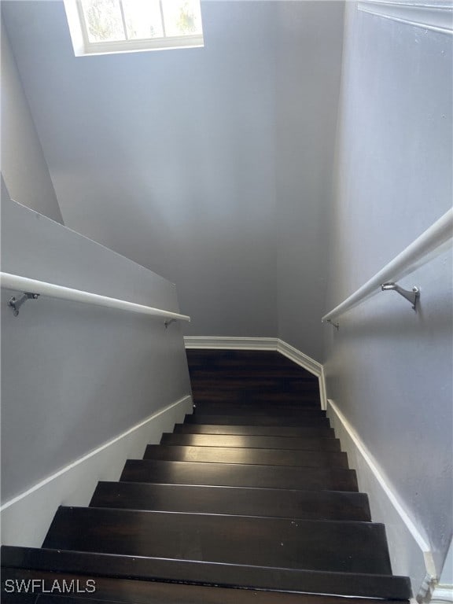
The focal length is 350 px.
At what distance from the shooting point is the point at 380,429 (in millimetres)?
1335

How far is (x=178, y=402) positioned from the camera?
2.82m

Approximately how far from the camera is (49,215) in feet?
12.2

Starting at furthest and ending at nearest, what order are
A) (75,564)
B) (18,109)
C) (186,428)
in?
(18,109)
(186,428)
(75,564)

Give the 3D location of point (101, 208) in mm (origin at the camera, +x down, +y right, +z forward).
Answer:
(-1030, -1387, 3883)

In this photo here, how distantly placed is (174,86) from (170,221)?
51.5 inches

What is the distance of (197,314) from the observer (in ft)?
15.6

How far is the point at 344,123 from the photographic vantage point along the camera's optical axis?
2.09 m

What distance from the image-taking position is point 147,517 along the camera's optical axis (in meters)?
1.23

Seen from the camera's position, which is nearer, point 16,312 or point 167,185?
point 16,312

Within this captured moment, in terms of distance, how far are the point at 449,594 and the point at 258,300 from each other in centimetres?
374

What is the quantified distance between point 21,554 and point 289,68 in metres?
3.13

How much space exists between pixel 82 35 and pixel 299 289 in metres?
3.01

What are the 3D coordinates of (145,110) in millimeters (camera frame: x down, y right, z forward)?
(-1738, -739, 3188)

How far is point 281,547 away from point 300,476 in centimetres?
52

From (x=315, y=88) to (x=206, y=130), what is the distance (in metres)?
1.19

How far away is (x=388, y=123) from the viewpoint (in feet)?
4.06

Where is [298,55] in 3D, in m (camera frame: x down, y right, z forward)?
(-1.72, 0.50, 2.46)

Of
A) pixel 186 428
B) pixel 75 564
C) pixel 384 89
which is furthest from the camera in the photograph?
pixel 186 428

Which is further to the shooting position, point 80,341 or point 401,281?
point 80,341

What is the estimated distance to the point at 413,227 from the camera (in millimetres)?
1000

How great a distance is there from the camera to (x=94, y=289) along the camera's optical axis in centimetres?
150

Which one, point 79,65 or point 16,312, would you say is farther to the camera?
point 79,65
